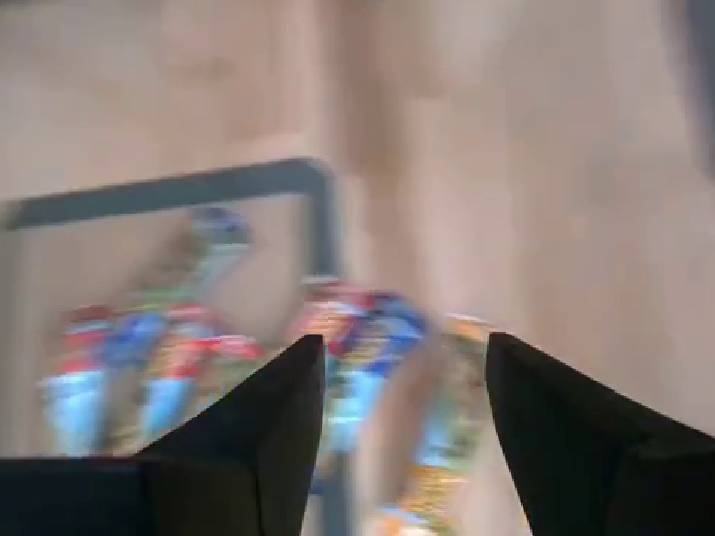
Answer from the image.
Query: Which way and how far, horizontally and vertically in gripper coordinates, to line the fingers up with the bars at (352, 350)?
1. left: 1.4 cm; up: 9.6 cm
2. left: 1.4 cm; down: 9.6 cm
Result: 2
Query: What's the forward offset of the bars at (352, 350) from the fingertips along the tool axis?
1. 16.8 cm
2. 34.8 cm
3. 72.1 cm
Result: 1
